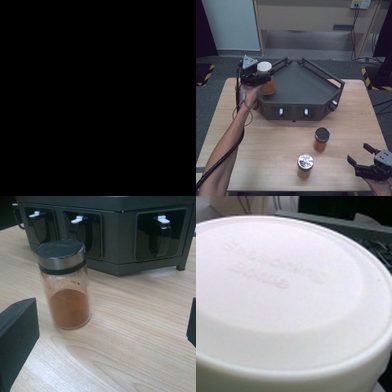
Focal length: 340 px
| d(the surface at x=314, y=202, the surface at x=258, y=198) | 0.3m. |
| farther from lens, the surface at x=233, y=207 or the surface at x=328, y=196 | The surface at x=233, y=207. |
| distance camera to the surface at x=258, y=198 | 1.6m. |
